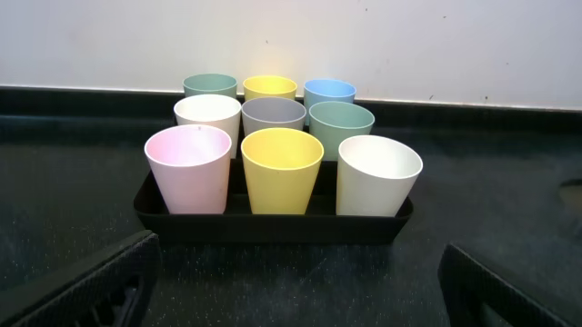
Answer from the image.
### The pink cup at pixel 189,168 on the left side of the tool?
yes

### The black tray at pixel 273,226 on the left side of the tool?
yes

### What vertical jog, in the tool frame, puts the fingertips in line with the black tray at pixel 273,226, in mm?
Go 97 mm down.

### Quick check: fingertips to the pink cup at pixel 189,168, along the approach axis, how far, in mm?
134 mm or so.

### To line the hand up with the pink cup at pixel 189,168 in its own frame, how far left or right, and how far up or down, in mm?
It's 85 mm left and 34 mm down.

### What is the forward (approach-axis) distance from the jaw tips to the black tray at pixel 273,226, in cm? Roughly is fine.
14 cm.

